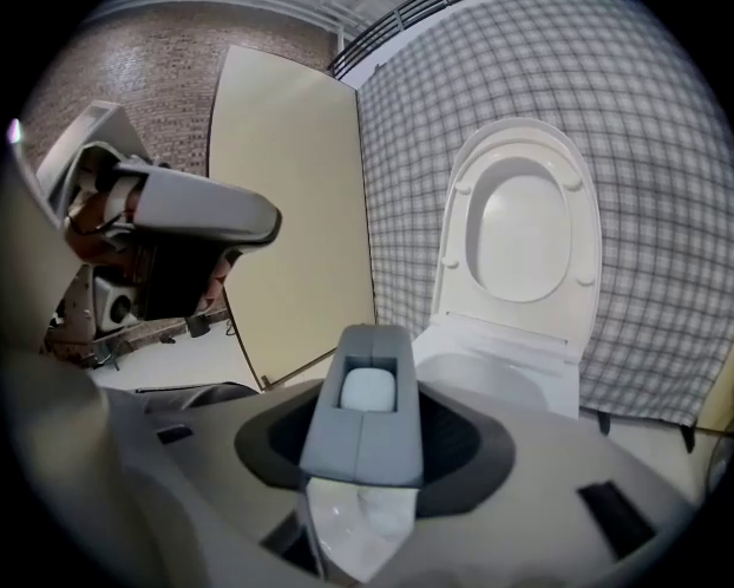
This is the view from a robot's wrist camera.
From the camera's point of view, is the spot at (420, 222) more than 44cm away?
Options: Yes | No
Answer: Yes
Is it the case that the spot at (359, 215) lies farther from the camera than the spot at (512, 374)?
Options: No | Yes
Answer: Yes
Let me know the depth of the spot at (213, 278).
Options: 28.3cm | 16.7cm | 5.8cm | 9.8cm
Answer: 9.8cm
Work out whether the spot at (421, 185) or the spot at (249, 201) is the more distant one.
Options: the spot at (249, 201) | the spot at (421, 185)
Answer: the spot at (421, 185)
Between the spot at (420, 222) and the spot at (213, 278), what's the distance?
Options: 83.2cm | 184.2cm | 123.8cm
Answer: 83.2cm
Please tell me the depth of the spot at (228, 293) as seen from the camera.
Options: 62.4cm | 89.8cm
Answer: 62.4cm
